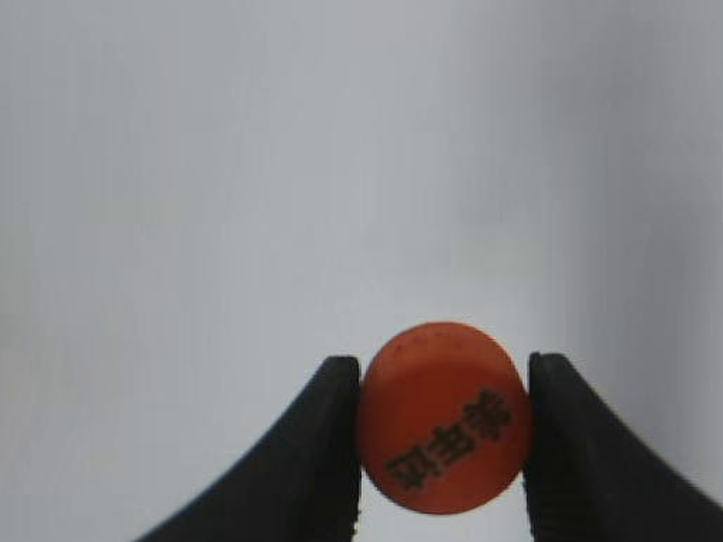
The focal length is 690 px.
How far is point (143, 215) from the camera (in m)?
0.329
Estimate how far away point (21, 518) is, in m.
0.335
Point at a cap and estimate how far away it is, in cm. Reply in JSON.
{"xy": [444, 418], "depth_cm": 10.6}
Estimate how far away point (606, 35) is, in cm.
31.0
